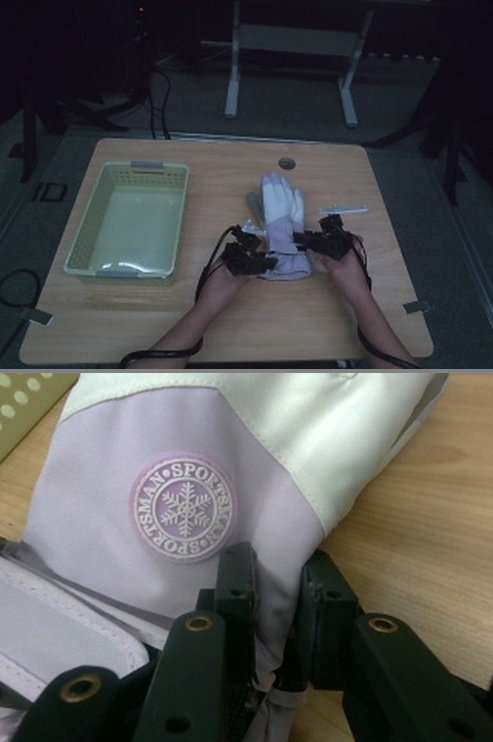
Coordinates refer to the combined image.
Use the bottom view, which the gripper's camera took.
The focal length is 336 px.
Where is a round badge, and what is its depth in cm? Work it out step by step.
Position in the image: (183, 510)
Edges: (160, 552), (205, 462)
Apparent size = sqrt((205 - 160)^2 + (552 - 462)^2) = 101 px
Physical size: about 2.8 cm
Distance = focal length * physical size / apparent size = 336 * 2.8 / 101 = 9.3 cm
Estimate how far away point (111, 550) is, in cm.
9.5
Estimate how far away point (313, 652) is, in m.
0.080
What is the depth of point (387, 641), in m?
0.066
